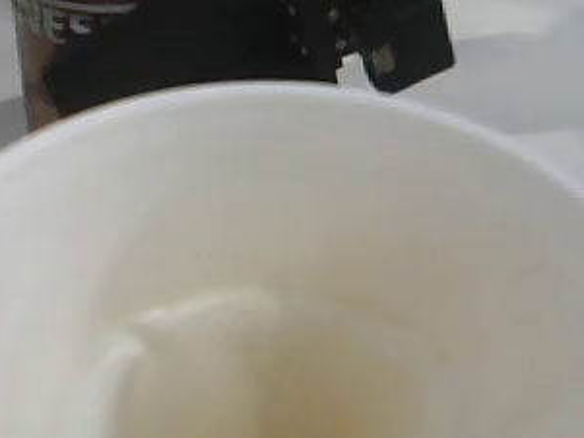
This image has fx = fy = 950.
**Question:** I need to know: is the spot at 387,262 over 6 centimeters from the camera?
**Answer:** yes

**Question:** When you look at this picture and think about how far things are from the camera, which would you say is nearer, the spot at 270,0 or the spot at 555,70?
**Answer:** the spot at 270,0

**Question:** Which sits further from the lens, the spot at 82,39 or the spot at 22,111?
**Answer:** the spot at 22,111

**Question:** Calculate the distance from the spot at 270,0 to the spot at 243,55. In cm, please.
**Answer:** 1.4 centimeters

